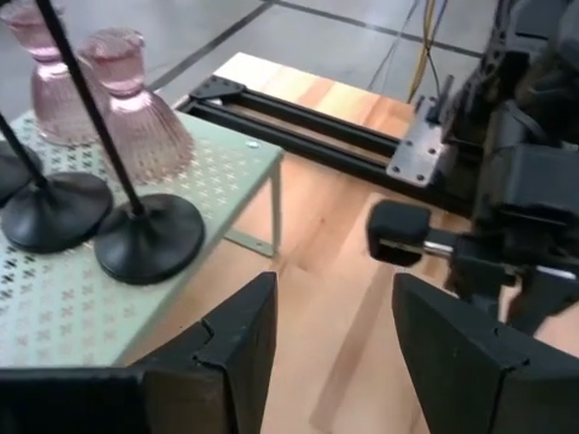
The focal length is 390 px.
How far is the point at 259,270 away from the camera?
41.6 centimetres

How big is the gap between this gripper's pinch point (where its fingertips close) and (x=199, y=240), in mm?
159

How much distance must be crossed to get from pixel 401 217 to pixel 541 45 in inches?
6.95

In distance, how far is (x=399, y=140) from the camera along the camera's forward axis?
0.519m

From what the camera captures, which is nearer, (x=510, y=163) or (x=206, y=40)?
(x=510, y=163)

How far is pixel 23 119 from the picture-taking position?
33.8 cm

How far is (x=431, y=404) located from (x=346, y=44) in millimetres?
2692

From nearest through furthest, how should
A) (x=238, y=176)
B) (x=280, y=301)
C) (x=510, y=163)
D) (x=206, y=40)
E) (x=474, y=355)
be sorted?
(x=474, y=355) → (x=510, y=163) → (x=238, y=176) → (x=280, y=301) → (x=206, y=40)

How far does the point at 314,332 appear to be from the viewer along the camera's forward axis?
37.1cm

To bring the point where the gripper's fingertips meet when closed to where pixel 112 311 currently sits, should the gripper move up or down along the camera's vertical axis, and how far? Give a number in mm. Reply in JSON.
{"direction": "down", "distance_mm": 35}

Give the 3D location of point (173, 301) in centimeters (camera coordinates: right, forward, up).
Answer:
(-7.2, 24.3, -5.3)

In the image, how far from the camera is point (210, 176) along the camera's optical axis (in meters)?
0.298

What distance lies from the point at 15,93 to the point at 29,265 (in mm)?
2187

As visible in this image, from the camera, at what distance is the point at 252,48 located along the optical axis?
7.885ft

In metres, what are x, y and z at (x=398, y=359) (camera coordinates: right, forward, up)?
(0.100, 0.353, -0.131)

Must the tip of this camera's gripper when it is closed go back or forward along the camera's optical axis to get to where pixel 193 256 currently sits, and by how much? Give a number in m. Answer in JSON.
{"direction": "forward", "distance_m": 0.140}

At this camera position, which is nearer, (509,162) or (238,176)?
(509,162)

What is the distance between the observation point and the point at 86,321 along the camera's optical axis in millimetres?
225

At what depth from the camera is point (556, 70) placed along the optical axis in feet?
0.704

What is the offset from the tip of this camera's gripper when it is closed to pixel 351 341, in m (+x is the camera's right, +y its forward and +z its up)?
(0.045, 0.256, -0.097)

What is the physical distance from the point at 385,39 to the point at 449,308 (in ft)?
9.176

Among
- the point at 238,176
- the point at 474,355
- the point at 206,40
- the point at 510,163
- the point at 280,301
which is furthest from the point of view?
the point at 206,40

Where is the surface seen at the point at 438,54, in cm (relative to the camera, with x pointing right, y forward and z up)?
(92.4, 238.6, 100.6)

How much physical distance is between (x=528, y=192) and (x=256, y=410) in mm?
186

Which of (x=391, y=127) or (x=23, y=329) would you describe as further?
(x=391, y=127)

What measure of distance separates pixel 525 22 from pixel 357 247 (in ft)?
0.839

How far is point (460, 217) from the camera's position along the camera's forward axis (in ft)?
1.493
